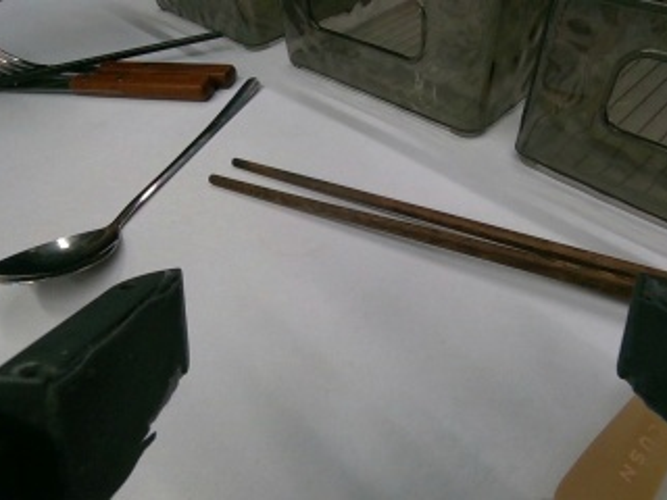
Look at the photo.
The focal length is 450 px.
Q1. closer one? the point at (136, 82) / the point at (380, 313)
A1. point at (380, 313)

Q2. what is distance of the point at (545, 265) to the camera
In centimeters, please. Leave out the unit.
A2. 16.4

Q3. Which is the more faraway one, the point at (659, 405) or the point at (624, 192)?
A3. point at (624, 192)

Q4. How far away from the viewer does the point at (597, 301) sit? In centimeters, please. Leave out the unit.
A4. 15.5

